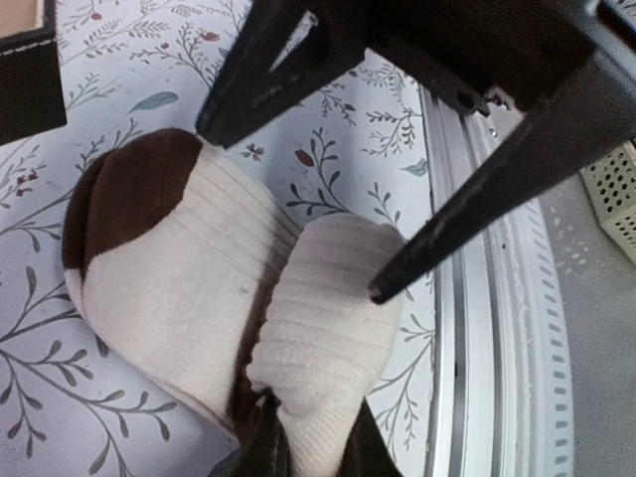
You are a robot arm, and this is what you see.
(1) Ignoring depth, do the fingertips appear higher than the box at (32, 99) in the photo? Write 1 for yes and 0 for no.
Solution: 0
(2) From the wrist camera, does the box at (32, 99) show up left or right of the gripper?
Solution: left
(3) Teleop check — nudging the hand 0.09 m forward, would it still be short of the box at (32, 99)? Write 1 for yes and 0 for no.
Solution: 0
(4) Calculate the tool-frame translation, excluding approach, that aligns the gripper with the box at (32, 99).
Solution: left by 0.111 m and up by 0.094 m
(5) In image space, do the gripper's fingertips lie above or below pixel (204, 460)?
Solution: above
